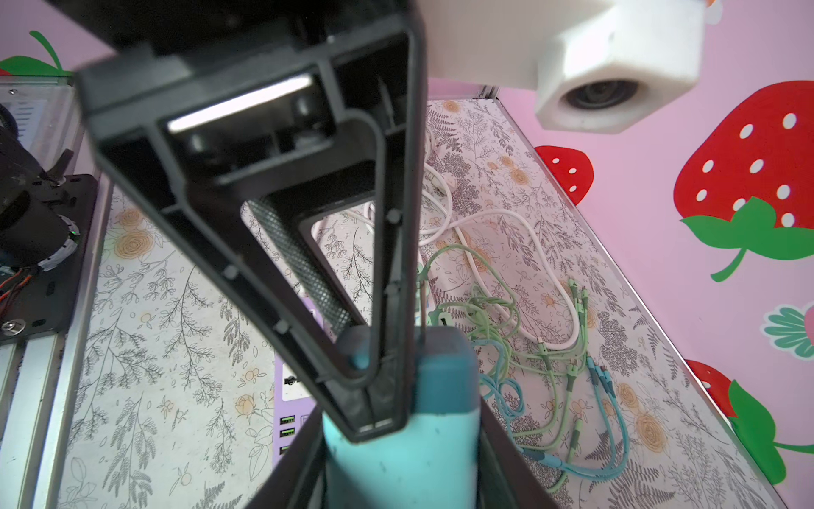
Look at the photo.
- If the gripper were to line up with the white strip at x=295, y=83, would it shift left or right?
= left
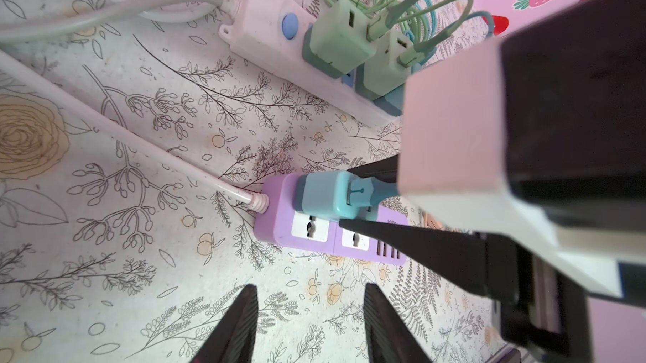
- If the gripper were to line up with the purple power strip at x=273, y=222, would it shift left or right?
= left
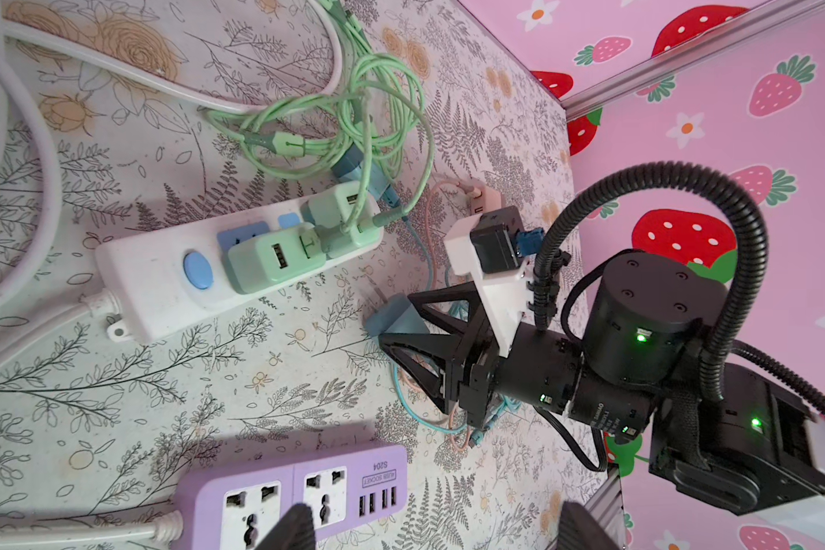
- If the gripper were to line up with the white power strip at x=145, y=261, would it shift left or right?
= left
